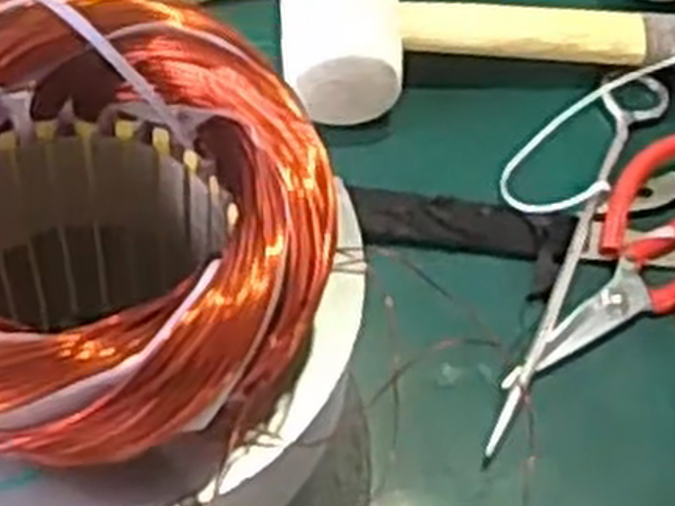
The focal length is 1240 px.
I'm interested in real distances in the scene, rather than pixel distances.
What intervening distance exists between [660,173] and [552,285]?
85 mm

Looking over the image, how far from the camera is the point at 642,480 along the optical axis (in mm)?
482

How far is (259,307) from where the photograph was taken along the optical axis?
0.30 meters

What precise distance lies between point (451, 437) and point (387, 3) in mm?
204

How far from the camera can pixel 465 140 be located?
56.6 cm

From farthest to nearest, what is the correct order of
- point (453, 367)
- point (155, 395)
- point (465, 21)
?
point (465, 21), point (453, 367), point (155, 395)

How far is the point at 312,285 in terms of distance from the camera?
30.8cm

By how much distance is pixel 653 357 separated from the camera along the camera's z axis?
50.7 centimetres

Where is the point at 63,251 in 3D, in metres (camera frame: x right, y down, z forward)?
(-0.092, -0.001, 0.413)

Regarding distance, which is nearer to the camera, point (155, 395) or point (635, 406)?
point (155, 395)

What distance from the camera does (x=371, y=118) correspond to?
1.820ft

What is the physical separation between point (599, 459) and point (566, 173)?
13.5 centimetres

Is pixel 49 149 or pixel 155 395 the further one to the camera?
pixel 49 149

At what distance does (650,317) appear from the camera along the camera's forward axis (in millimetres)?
517

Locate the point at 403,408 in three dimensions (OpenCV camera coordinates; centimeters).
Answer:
(2.5, 5.9, 48.3)

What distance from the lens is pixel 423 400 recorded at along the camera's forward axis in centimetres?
48.7

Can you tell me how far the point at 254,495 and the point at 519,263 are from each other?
206 millimetres

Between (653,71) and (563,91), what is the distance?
0.04 m

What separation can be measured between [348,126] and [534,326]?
0.404ft

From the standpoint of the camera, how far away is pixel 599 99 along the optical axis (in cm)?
58.4

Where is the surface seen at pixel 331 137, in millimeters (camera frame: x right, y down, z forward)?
(-3, -52, 558)

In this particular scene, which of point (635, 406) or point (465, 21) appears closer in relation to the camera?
point (635, 406)

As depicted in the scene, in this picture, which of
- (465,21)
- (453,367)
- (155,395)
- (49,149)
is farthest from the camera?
(465,21)
